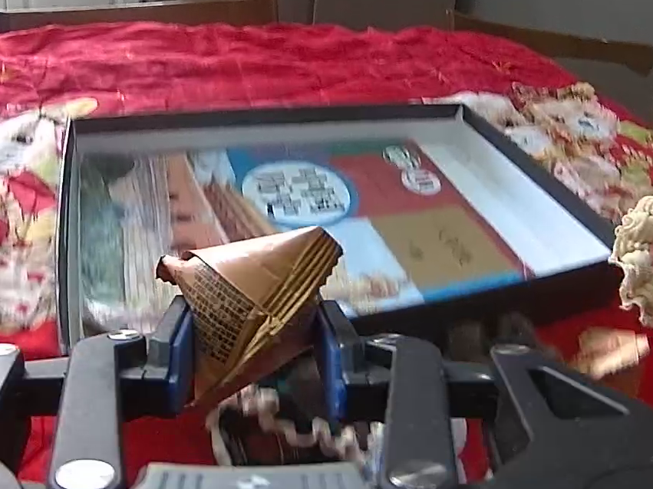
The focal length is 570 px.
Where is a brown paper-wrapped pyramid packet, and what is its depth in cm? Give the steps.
Location: (250, 293)
Opposite edges: (243, 241), (278, 367)
Size in pixels = √((278 − 243)² + (367 − 241)²) = 131 px
Actual size ≈ 3.3 cm
Distance from the camera = focal length × actual size / size in pixels = 570 × 3.3 / 131 = 14.4 cm
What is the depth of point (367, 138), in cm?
44.8
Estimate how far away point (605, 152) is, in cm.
49.2
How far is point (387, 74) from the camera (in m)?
0.614
